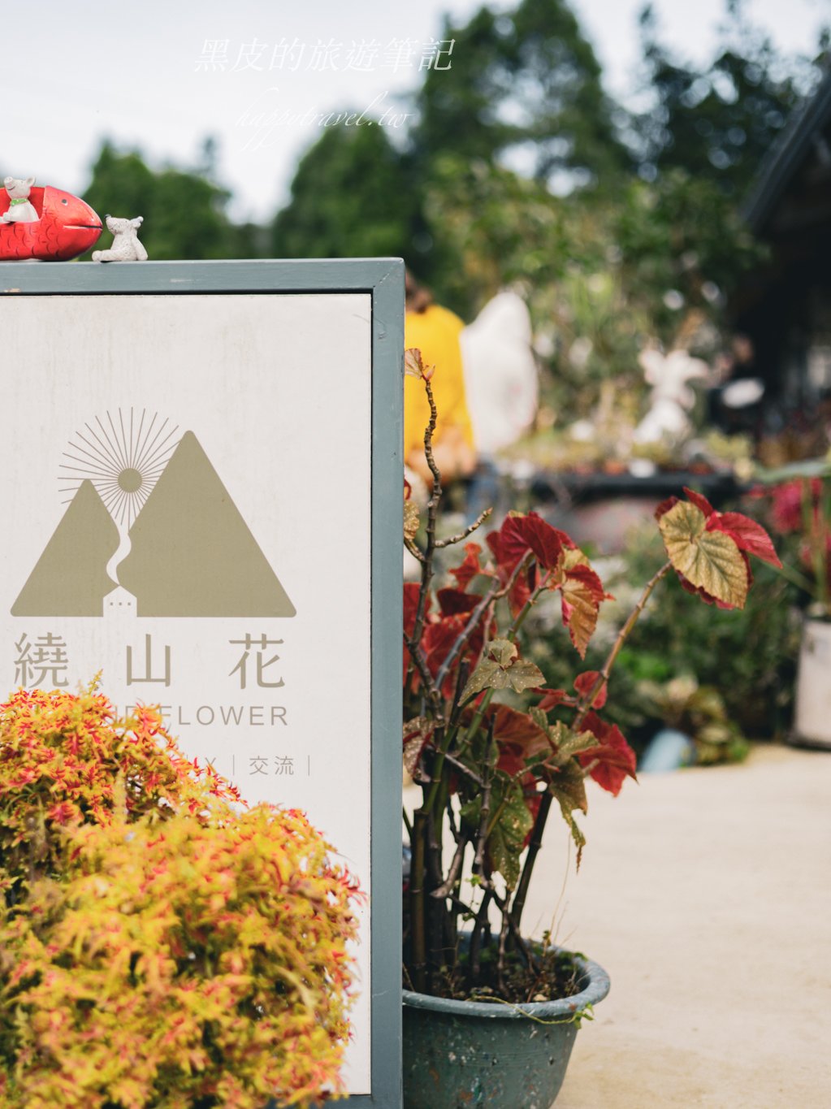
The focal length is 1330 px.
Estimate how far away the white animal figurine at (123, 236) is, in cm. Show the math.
Edges: (91, 255), (147, 255)
Physical span ~ 10.4 cm
Span in pixels = 147 - 91 = 56 px
Distance from the camera = focal length * physical span / span in pixels = 1330 * 10.4 / 56 = 247.0 cm
